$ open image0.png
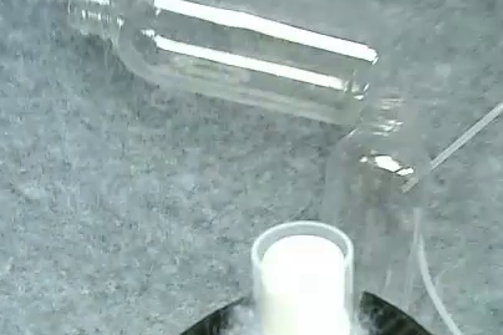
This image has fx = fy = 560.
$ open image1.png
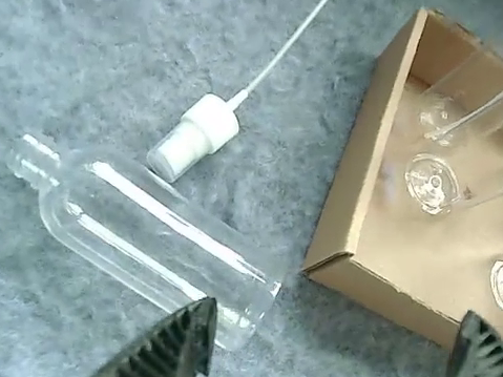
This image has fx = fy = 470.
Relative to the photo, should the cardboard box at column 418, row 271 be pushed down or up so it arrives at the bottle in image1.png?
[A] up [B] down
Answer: A
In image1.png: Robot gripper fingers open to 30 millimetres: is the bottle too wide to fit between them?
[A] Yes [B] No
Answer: A
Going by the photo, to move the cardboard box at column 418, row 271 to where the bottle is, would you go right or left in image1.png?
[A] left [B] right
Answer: A
